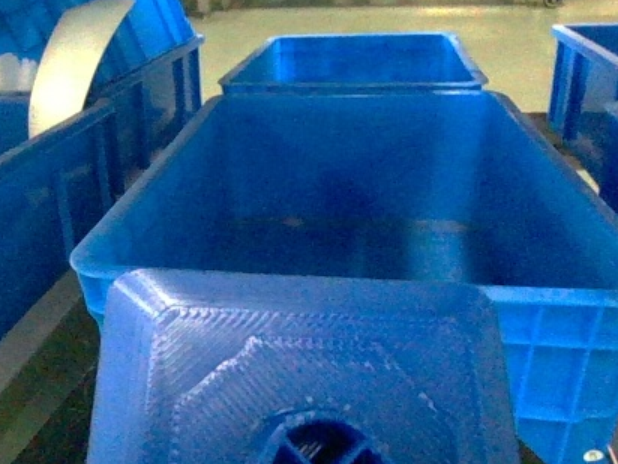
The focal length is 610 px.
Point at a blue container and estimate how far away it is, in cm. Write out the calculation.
Position in the image: (288, 422)
Edges: (93, 420), (510, 420)
Apparent size = 510 - 93 = 417 px
Real size ≈ 4.3 cm
Depth = focal length × real size / apparent size = 610 × 4.3 / 417 = 6.3 cm
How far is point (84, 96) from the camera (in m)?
0.70
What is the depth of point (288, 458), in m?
0.06
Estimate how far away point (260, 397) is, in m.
0.06
